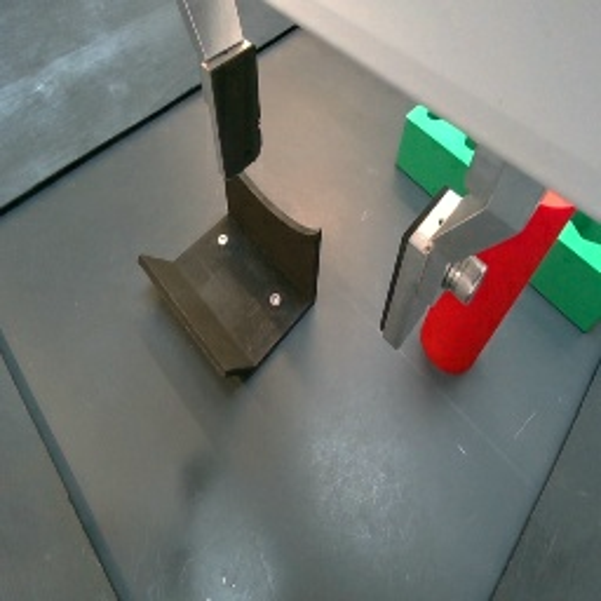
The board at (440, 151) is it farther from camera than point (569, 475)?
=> yes
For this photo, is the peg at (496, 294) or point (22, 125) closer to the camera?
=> The peg at (496, 294), I think.
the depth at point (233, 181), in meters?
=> 0.346 meters, roughly.
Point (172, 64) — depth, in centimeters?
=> Maybe 47.2 centimeters.
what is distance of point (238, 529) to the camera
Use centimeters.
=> Close to 26.3 centimeters.
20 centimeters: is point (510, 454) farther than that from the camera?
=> yes
